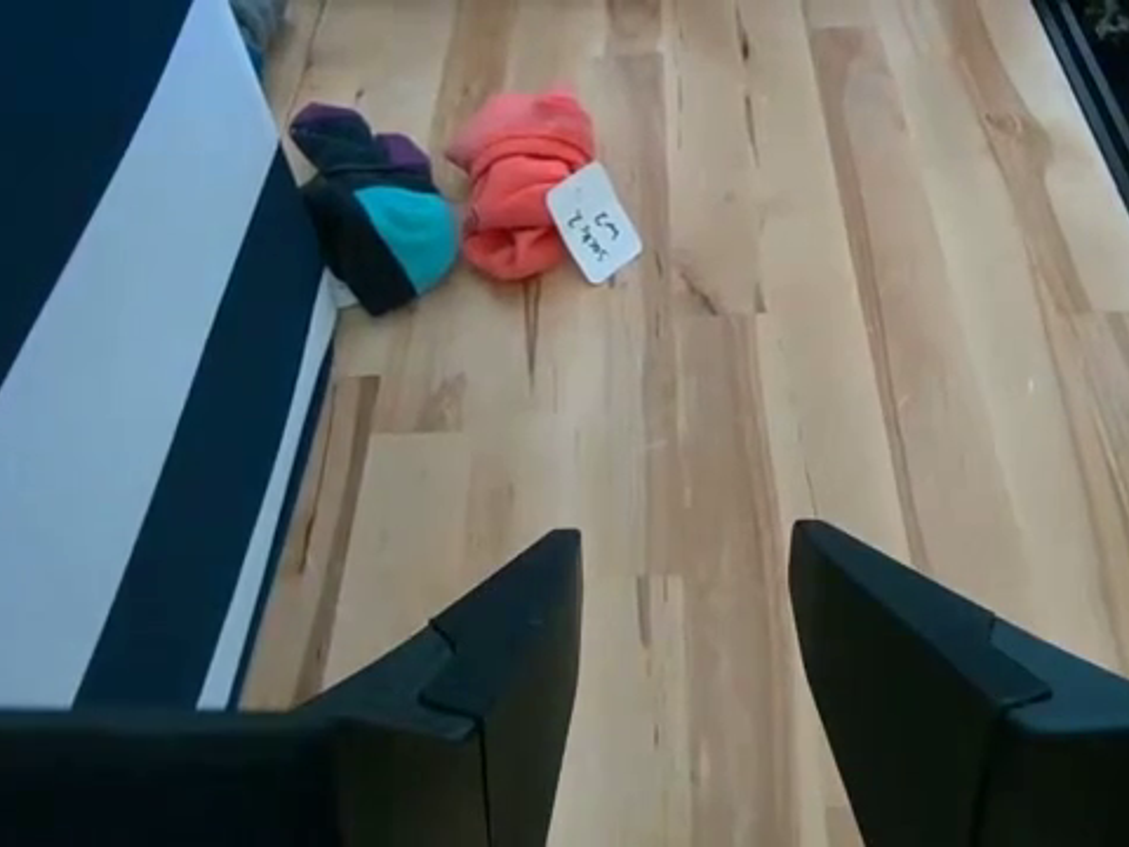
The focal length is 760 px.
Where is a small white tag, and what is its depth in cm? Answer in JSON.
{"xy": [593, 229], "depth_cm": 36.6}
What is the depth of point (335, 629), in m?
0.292
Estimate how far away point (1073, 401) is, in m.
0.326
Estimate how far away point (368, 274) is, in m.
0.353
